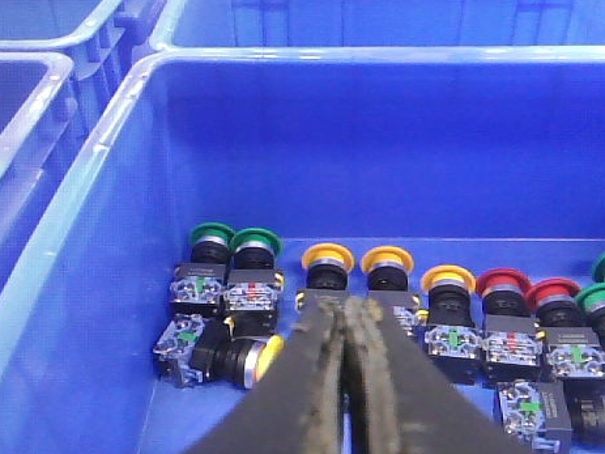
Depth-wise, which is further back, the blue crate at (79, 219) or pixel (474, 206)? Pixel (474, 206).
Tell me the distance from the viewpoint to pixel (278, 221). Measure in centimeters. 51.8 cm.
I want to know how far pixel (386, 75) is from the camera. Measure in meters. 0.433 m.
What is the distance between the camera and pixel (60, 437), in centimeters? 28.6 cm.
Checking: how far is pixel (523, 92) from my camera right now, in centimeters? 43.9 cm.
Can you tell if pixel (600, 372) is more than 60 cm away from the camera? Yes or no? No.
